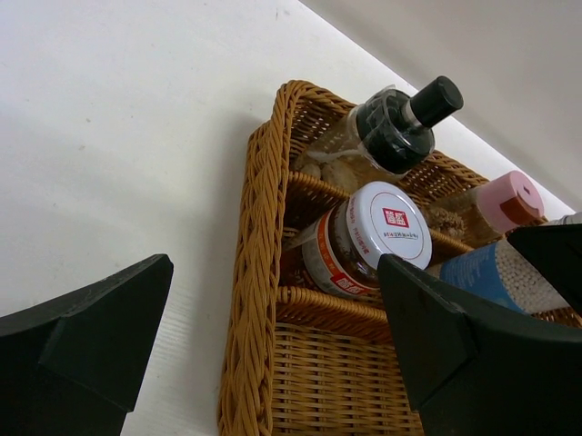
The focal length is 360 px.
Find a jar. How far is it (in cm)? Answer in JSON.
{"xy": [332, 258], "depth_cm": 21.7}
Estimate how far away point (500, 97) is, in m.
0.568
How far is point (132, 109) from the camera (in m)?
0.273
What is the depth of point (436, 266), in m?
0.325
